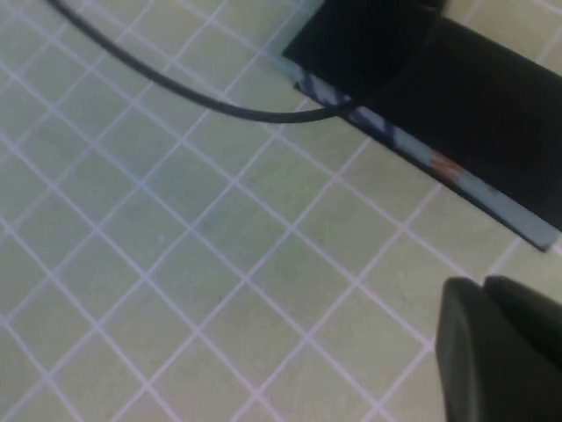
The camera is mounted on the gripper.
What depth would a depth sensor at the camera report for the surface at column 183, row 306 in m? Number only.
0.31

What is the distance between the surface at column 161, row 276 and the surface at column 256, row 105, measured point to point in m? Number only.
0.12

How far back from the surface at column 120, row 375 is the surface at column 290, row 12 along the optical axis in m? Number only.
0.05

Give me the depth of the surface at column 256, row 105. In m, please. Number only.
0.34

